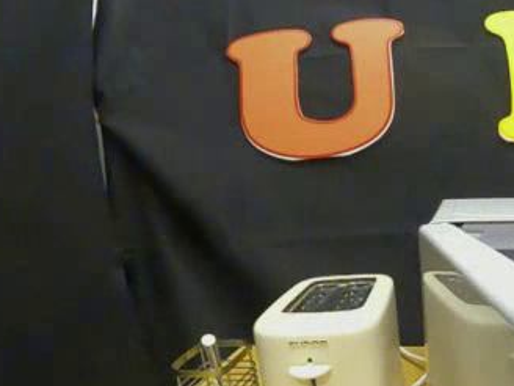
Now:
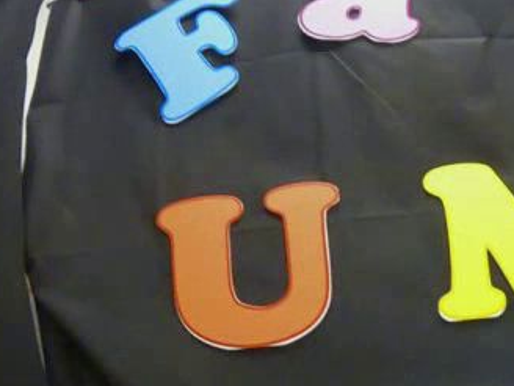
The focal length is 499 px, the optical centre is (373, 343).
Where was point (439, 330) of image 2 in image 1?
[499, 152]
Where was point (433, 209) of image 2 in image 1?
[494, 45]
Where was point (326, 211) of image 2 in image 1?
[391, 41]
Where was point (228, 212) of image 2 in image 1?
[296, 43]
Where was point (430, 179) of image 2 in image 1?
[491, 21]
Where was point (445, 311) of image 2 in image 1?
[505, 132]
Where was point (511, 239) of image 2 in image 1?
out of view
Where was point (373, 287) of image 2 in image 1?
[435, 109]
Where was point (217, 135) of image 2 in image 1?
out of view
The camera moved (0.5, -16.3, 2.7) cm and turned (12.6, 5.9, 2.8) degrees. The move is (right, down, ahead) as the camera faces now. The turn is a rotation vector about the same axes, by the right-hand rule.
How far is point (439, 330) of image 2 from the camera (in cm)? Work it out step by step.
Same point in image 1: (499, 152)
Lens distortion: too large to triangulate
Depth ≈ 83.5 cm
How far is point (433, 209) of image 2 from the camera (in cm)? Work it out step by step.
Same point in image 1: (494, 45)
Lens distortion: too large to triangulate
Depth ≈ 82.2 cm
